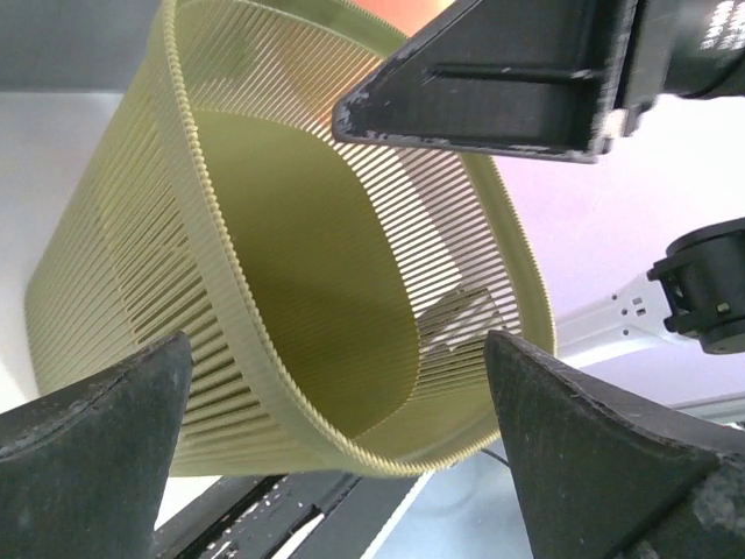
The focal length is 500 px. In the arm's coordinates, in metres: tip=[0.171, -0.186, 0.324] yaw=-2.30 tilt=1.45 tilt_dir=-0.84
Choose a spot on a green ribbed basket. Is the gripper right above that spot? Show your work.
Green ribbed basket: at (332, 259)
Spot straight below the gripper: (38, 474)
Offset right in the picture ≈ 0.114 m
Offset up in the picture ≈ 0.144 m
Picture right, in the arm's axes = (cos(yaw), sin(yaw)) = (cos(-2.30), sin(-2.30)) = (-0.666, -0.746)
Picture up, in the arm's axes = (-sin(yaw), cos(yaw)) = (0.746, -0.666)
Move = offset right · picture right + offset up · picture up = 0.114 · (-0.666, -0.746) + 0.144 · (0.746, -0.666) = (0.031, -0.181) m
Target = tip + move = (0.171, -0.186) + (0.031, -0.181) = (0.202, -0.367) m
Distance to move = √(0.031² + (-0.181)²) = 0.184 m
Lined up (within 0.02 m)? 0.184 ≥ 0.02, so no
